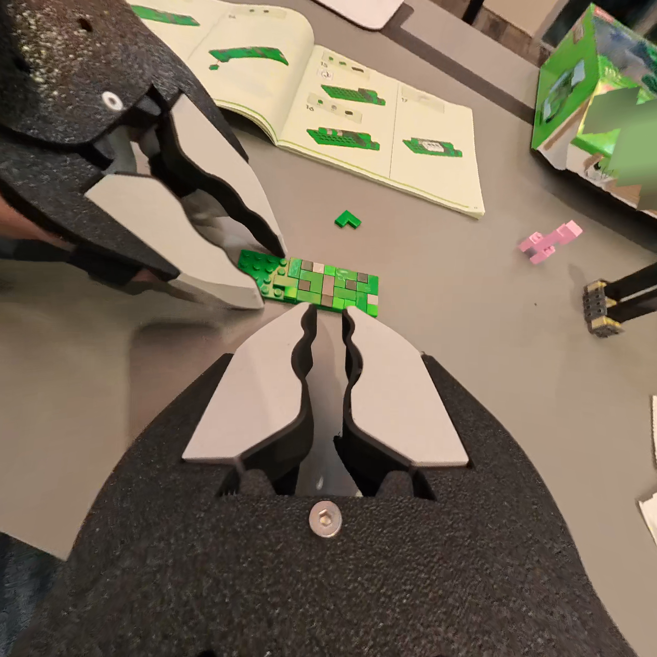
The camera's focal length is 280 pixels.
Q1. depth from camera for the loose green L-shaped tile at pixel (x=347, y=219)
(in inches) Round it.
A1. 9in

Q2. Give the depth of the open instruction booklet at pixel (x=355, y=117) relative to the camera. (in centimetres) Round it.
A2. 27cm

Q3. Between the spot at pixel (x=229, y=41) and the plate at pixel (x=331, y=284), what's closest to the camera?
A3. the plate at pixel (x=331, y=284)

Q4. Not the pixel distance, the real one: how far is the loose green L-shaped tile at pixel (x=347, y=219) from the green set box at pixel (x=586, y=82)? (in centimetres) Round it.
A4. 32cm

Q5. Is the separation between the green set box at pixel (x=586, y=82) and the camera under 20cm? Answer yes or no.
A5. no

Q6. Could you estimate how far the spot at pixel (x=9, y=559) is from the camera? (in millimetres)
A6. 137mm

